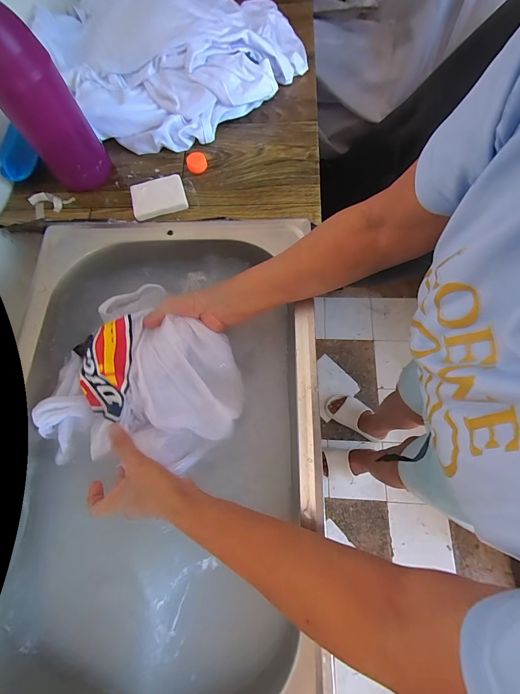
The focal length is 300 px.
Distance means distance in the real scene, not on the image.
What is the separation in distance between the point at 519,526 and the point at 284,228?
0.401 meters

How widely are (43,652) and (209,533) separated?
0.828ft

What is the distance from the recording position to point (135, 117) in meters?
0.481

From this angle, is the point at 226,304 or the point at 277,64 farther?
the point at 277,64

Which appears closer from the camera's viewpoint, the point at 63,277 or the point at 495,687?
the point at 495,687

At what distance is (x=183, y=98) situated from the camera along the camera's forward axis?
18.90 inches

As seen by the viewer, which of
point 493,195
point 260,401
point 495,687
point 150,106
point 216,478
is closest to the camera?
point 495,687

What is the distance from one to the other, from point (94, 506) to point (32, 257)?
1.478 feet

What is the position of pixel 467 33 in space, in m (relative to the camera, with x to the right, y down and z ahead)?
(0.577, -0.871, 0.838)

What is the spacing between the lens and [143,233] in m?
0.449

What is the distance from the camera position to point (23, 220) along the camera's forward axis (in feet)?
1.514

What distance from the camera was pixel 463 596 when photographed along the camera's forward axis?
0.671ft

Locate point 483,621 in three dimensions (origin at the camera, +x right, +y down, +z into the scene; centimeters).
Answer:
(11.3, 13.9, 15.3)

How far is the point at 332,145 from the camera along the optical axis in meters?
1.072

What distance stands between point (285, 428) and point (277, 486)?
7.4cm

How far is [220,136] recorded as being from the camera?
0.511 meters

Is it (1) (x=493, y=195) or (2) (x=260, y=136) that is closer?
(1) (x=493, y=195)

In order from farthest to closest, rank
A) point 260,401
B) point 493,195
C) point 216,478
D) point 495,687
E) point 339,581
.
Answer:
1. point 260,401
2. point 216,478
3. point 339,581
4. point 493,195
5. point 495,687

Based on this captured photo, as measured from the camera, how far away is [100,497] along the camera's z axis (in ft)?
1.196

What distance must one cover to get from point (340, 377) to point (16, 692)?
1078mm

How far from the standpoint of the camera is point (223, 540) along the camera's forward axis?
0.911 ft

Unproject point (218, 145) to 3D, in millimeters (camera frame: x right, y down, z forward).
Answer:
(-68, -335, 503)

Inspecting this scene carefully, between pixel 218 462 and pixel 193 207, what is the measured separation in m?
0.371
